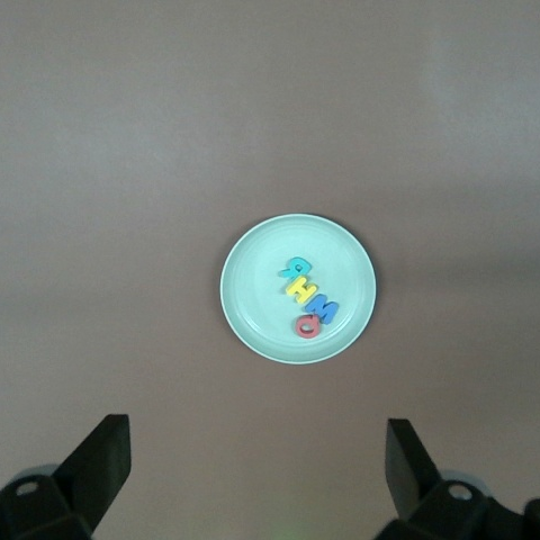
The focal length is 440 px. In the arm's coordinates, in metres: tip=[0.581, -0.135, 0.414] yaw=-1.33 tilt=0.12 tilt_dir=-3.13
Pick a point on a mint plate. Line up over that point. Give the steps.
Mint plate: at (255, 293)
Where the gripper would land: (288, 256)
Error right in the image ≈ -0.044 m
Error up in the image ≈ -0.049 m
Image right, in the arm's axes = (cos(yaw), sin(yaw)) = (cos(-1.33), sin(-1.33)) = (0.238, -0.971)
Image up, in the arm's axes = (-sin(yaw), cos(yaw)) = (0.971, 0.238)
Move = error right × image right + error up × image up = -0.044 × (0.238, -0.971) + (-0.049) × (0.971, 0.238) = (-0.058, 0.031) m
Goal = tip + move = (0.581, -0.135) + (-0.058, 0.031) = (0.523, -0.104) m
Distance to move = √((-0.058)² + 0.031²) = 0.066 m
Lined up before moving (within 0.02 m)? 0.066 ≥ 0.02, so no
